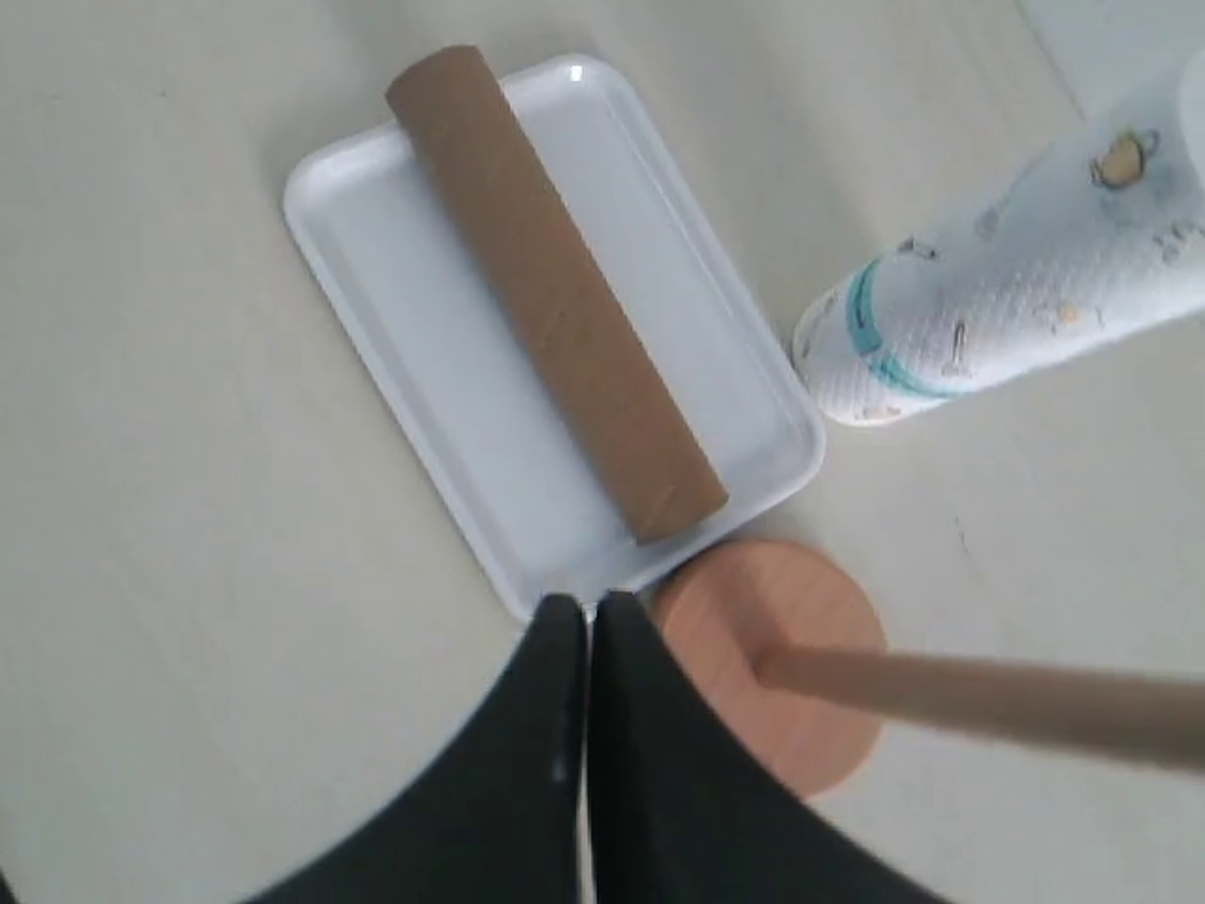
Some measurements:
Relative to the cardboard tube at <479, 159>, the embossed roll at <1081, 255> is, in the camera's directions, 22.0 cm to the right, 6.3 cm down and 10.7 cm back.
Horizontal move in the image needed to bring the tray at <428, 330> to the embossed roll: right.
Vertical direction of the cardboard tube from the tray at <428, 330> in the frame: up
